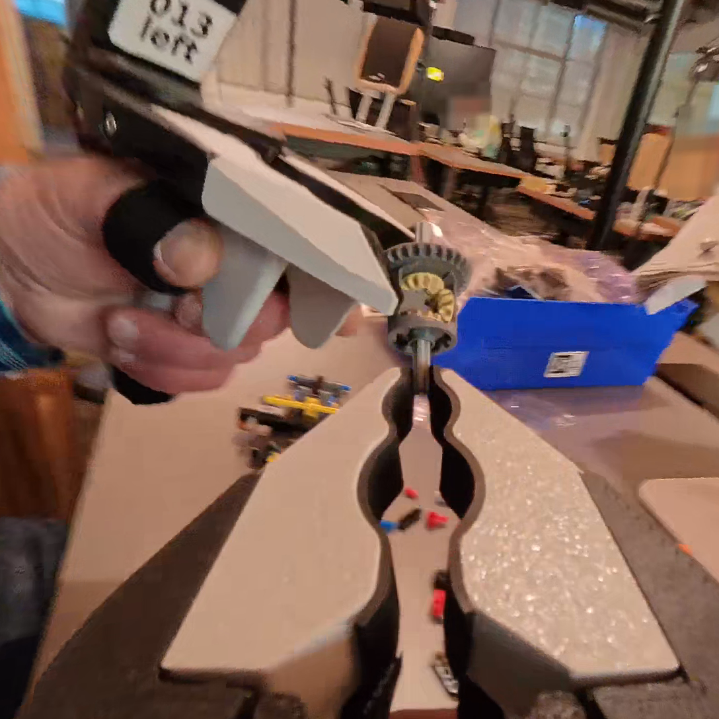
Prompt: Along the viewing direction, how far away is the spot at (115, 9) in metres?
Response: 0.217

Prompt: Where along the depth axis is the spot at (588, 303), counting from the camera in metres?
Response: 0.496

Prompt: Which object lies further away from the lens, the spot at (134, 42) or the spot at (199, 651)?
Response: spot at (134, 42)

